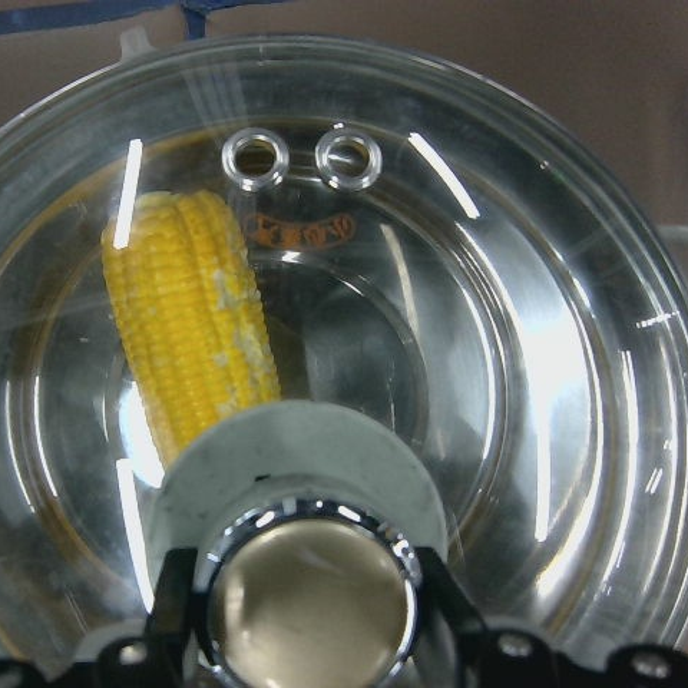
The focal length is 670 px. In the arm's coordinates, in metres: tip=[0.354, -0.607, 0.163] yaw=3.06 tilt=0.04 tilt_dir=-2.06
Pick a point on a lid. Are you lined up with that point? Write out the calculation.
Lid: pixel (476, 285)
Where the gripper would land: (299, 583)
Offset right in the picture ≈ 0.071 m
Offset up in the picture ≈ 0.070 m
Picture right, in the arm's axes = (cos(yaw), sin(yaw)) = (cos(3.06), sin(3.06)) = (-0.997, 0.082)
Picture up, in the arm's axes = (-sin(yaw), cos(yaw)) = (-0.082, -0.997)
Move = offset right × picture right + offset up × picture up = 0.071 × (-0.997, 0.082) + 0.070 × (-0.082, -0.997) = (-0.077, -0.064) m
New position = tip + move = (0.354, -0.607) + (-0.077, -0.064) = (0.277, -0.671) m
Distance to move = √((-0.077)² + (-0.064)²) = 0.100 m
Lined up (within 0.02 m)? 0.100 ≥ 0.02, so no
